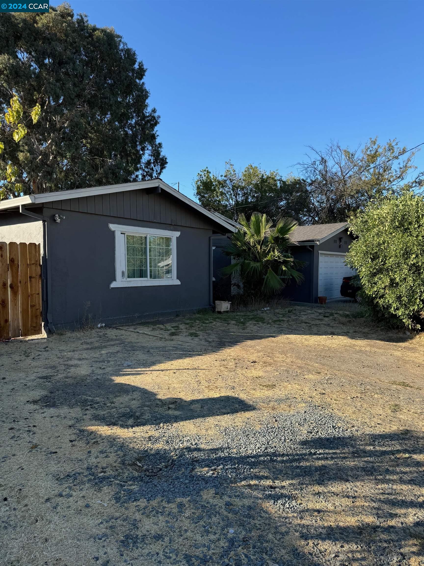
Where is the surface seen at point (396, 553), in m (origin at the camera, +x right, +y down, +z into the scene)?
(1.01, 1.49, 2.07)

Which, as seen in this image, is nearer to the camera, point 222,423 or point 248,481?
point 248,481

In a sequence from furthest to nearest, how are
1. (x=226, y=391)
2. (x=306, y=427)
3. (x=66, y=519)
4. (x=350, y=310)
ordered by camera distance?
(x=350, y=310), (x=226, y=391), (x=306, y=427), (x=66, y=519)

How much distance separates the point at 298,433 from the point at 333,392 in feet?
4.55

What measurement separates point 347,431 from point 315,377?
5.93 ft

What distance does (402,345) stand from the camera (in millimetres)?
7855

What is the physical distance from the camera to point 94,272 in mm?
8859

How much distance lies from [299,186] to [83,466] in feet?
94.8

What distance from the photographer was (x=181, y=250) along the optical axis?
11227 mm

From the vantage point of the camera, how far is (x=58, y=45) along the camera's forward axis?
63.5 feet

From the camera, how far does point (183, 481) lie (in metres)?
2.73

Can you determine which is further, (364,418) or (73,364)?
(73,364)

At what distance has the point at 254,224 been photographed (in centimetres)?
1321

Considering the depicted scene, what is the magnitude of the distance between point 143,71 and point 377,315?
22004 mm

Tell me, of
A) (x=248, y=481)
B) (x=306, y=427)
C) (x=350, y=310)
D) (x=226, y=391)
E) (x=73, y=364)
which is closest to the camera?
(x=248, y=481)

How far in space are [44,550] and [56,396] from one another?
252cm

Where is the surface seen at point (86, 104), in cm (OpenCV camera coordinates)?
(-704, -1000, 2112)

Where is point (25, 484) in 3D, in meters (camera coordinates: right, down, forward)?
(-1.31, 1.41, 2.64)

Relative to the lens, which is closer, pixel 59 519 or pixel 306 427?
pixel 59 519

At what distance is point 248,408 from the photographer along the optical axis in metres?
4.09

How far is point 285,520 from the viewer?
7.59 ft

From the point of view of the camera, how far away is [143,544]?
2.12m

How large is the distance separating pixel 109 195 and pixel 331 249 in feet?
35.4
